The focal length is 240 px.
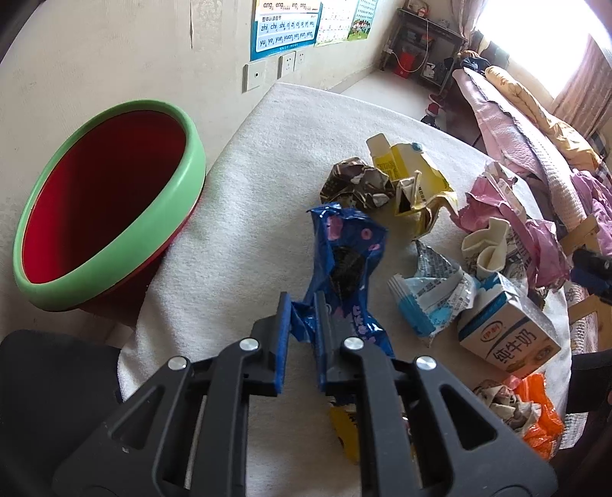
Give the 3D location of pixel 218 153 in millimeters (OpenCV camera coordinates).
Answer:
(-250, -254, 619)

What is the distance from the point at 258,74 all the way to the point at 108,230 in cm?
56.5

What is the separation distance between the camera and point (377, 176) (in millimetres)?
159

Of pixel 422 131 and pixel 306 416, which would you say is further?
pixel 422 131

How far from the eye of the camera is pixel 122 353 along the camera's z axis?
0.355 feet

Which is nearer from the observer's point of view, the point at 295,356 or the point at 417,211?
the point at 295,356

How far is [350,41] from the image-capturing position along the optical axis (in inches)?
36.06

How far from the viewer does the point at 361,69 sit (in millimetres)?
1353

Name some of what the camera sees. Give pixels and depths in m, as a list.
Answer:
- white cloth (245, 214): 0.174 m
- blue wrapper (346, 264): 0.134 m
- round bin (180, 199): 0.147 m

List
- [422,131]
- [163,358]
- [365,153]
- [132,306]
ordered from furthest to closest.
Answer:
1. [422,131]
2. [365,153]
3. [132,306]
4. [163,358]

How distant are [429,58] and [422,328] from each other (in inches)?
101.53

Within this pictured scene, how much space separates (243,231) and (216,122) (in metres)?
0.515

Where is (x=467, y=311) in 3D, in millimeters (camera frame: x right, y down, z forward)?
(117, 50, 134)

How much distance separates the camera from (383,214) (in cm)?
19.4

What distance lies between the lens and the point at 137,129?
8.25 inches

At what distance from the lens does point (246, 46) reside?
43.1cm

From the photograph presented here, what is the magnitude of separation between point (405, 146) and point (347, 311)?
16.1cm

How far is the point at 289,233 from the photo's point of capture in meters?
0.172
